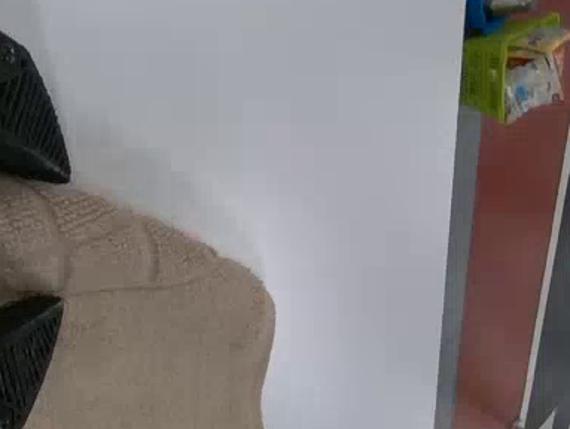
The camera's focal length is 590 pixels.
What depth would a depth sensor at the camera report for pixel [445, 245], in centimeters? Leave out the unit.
40.7

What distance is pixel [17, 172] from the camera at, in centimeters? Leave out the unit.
18.4

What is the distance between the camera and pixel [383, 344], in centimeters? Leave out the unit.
38.4

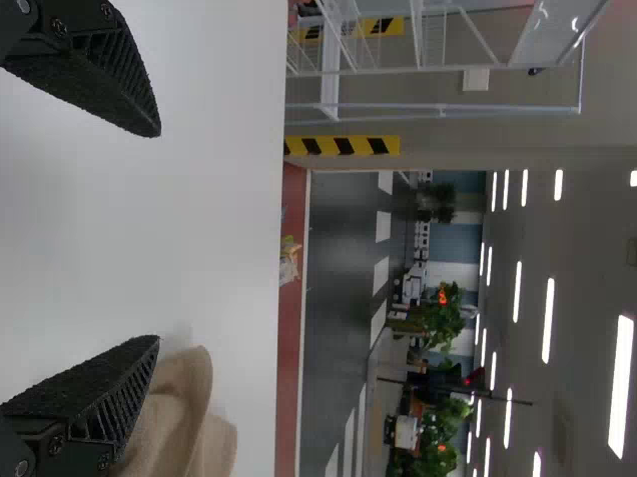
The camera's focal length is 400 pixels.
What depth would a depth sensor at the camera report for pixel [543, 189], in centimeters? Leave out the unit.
643.0

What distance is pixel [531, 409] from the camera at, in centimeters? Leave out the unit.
607.4

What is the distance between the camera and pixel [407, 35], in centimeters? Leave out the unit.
205.9

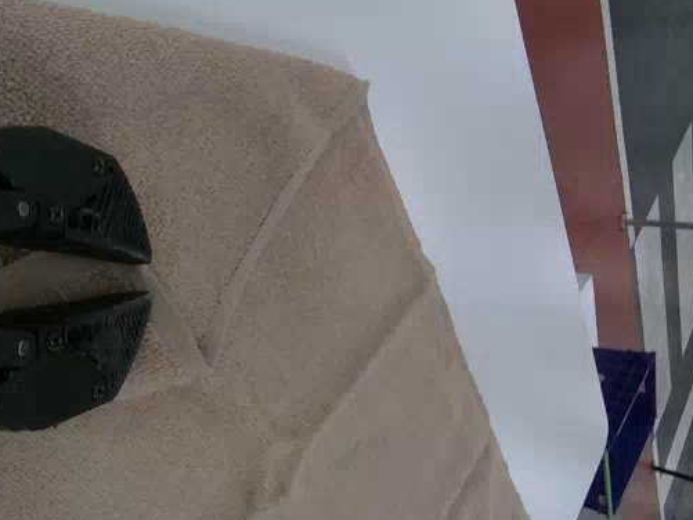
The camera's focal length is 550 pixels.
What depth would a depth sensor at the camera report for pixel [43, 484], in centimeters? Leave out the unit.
19.8

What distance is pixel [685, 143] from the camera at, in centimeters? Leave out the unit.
425.7

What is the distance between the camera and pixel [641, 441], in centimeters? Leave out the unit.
207.5

